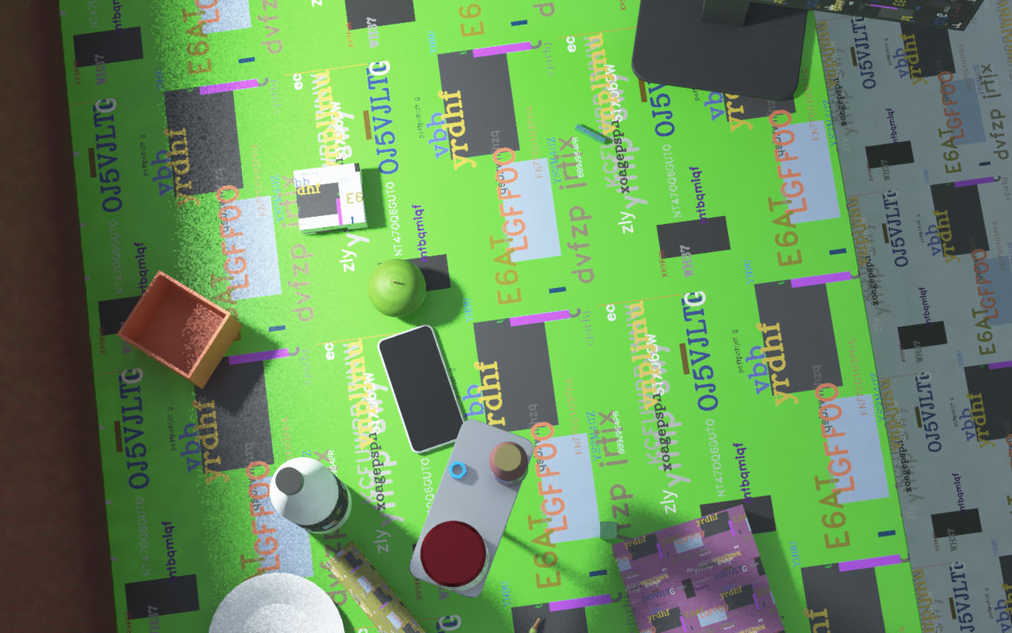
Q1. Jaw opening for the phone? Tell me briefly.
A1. Just about 0.07 meters.

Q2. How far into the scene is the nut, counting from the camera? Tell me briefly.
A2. Roughly 2.15 meters.

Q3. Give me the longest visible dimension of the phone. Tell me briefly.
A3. Roughly 0.15 meters at its longest.

